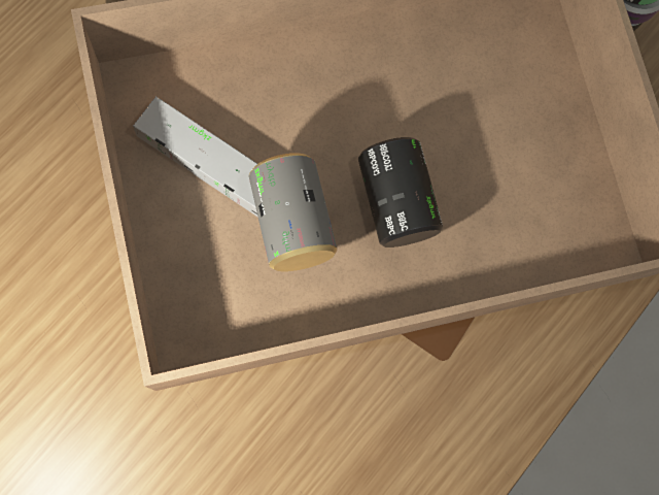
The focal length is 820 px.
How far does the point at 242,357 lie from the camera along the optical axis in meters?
0.804

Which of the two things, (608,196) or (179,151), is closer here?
(179,151)

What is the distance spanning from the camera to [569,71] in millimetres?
1038

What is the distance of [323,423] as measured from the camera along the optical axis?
36.11 inches

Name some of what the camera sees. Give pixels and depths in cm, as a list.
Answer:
- box [198,151]: 92.7 cm
- can [400,192]: 90.3 cm

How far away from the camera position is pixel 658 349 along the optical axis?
1.938m

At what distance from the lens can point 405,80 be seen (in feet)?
3.316

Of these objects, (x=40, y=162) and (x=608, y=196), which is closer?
(x=40, y=162)

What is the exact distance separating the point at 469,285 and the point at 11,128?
56.2cm

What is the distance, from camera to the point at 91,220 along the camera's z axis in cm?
93.6

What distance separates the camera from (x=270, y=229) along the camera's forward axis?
85.1cm

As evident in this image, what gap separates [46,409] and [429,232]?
0.461 meters

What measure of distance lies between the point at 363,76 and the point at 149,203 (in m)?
0.301

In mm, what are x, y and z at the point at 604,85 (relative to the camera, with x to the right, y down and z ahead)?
(331, -195, 994)

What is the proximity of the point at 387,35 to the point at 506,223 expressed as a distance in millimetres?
274

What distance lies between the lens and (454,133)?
1.004m

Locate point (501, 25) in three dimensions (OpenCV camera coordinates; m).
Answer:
(0.218, -0.280, 1.041)
